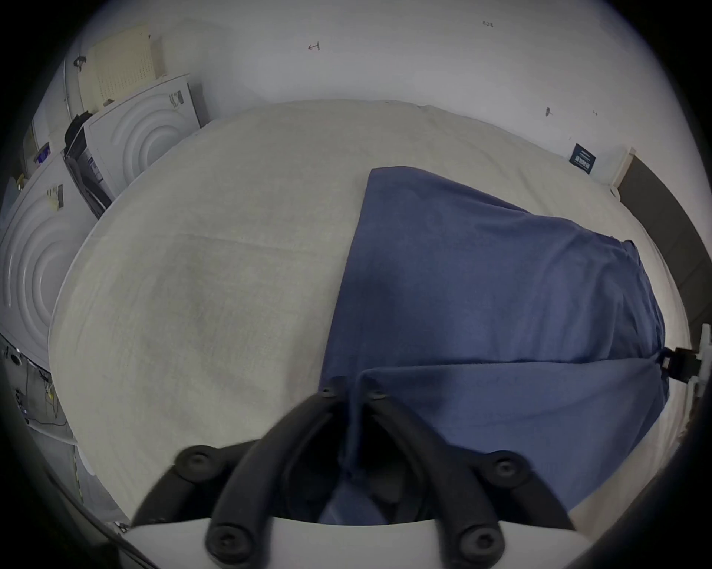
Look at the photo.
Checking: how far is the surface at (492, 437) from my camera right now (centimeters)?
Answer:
Around 10.9 centimeters.
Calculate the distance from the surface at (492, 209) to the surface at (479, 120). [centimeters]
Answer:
Around 70.7 centimeters.
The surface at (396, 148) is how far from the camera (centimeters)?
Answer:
Around 27.4 centimeters.
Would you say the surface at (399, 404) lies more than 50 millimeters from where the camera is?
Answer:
Yes.
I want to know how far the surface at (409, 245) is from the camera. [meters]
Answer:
Around 0.188 meters.
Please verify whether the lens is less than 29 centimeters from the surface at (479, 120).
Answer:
No.
